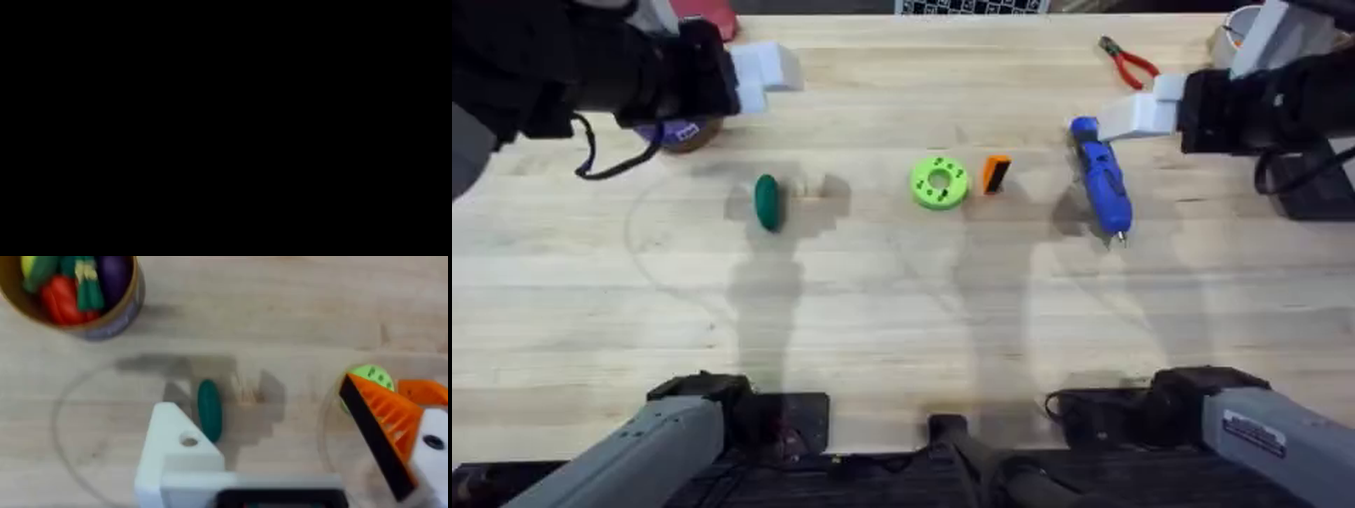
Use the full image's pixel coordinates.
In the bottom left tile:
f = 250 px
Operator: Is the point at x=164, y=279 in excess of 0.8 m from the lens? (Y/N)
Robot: N
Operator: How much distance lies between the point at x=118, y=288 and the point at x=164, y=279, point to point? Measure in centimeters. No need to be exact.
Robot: Approx. 10 cm
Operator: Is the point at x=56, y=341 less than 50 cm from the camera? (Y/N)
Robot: Y
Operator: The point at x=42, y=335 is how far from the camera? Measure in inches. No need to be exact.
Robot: Approx. 14 in
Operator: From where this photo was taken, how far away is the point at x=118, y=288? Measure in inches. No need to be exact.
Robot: Approx. 12 in
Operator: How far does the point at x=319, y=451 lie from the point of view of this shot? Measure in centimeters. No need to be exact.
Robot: Approx. 41 cm
